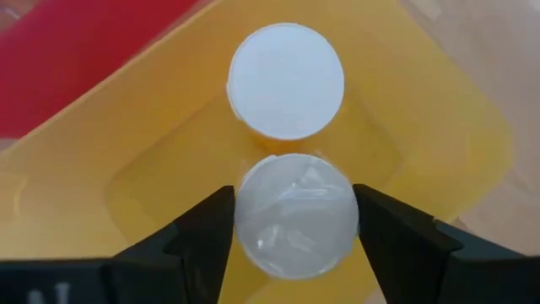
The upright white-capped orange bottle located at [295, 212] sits 1.4cm from the gripper's fingertips.
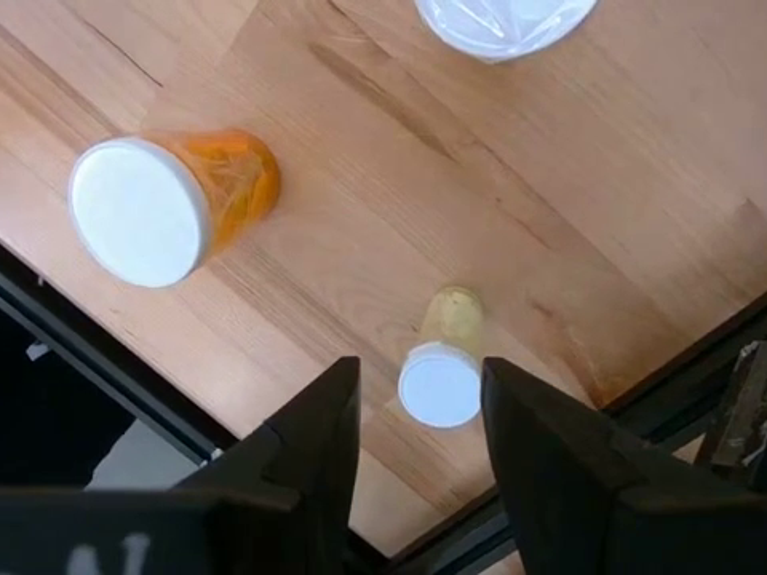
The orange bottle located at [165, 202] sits 8.9cm from the gripper's fingertips.
